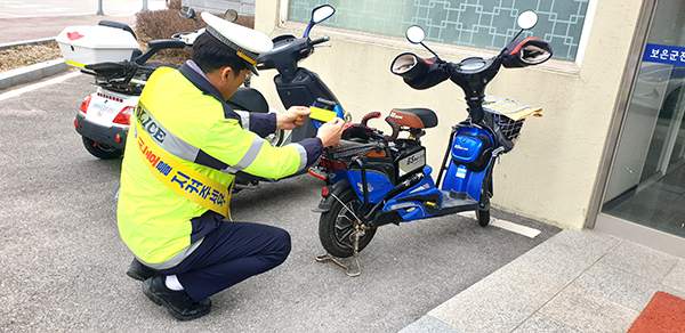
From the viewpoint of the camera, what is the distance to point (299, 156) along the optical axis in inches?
99.4

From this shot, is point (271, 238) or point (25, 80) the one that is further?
point (25, 80)

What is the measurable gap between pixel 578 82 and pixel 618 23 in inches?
20.8

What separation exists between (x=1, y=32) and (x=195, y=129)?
13.1 meters

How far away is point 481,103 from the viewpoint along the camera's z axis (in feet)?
12.9

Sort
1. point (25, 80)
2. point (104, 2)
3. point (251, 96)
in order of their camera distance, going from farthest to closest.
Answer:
point (104, 2)
point (25, 80)
point (251, 96)

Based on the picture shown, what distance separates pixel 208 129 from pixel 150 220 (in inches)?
21.4

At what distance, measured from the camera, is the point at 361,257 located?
3705mm

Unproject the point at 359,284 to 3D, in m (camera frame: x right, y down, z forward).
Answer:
(0.11, 0.77, 3.33)

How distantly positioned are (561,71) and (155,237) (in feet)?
11.5

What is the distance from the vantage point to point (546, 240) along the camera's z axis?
4.25 m

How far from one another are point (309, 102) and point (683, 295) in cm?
310

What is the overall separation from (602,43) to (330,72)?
2.80m

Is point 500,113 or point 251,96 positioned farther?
point 251,96

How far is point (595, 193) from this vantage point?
4.34 metres

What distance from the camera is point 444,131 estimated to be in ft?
16.5

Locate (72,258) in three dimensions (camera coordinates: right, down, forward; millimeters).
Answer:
(-1735, 591, 3295)

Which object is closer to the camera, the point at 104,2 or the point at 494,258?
the point at 494,258

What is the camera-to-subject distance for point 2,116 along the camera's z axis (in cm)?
591

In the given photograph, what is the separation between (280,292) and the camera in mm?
3139

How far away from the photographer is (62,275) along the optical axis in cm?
308

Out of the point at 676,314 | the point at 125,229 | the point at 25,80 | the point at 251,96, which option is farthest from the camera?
the point at 25,80

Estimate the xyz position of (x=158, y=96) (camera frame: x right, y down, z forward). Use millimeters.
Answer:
(-854, -325, 2375)
